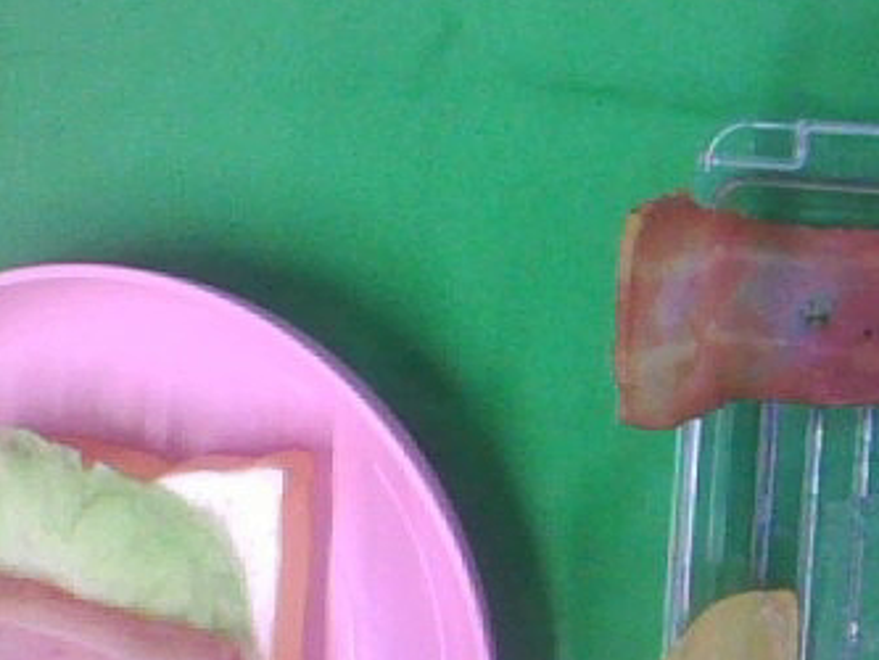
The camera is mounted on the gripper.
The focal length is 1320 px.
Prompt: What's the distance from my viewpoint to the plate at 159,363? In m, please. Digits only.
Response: 0.358

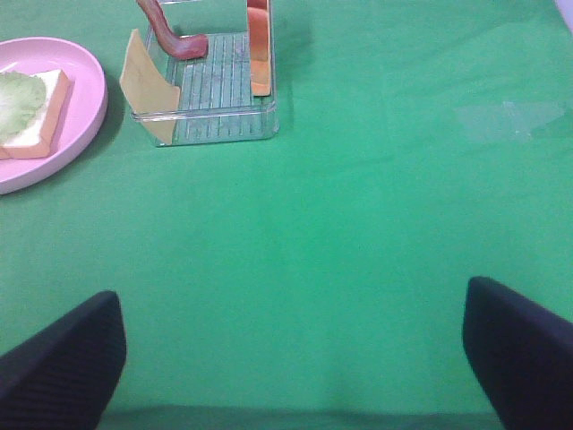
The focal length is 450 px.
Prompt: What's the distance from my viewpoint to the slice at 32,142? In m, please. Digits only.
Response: 0.420

